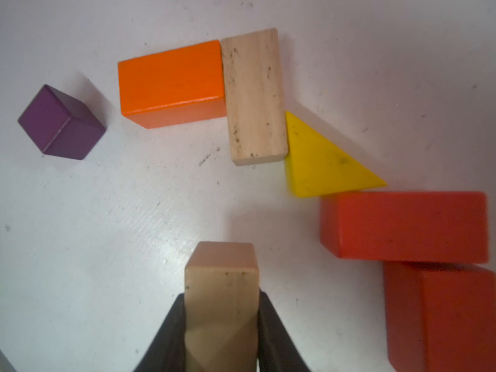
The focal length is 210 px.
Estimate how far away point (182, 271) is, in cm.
14.0
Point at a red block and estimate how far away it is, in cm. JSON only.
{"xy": [381, 226], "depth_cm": 9.6}
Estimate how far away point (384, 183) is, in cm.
9.7
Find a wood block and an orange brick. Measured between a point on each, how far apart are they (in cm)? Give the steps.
Wood block: pixel (253, 86), depth ~ 10.6 cm
Orange brick: pixel (170, 84), depth ~ 11.2 cm
Difference in the image plane ~ 4.4 cm
Depth difference = 11.2 - 10.6 = 0.6 cm
Straight-line distance = sqrt(difference in the image plane**2 + depth difference**2) = sqrt(4.4**2 + 0.6**2) = 4.4 cm
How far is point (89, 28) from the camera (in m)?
0.151
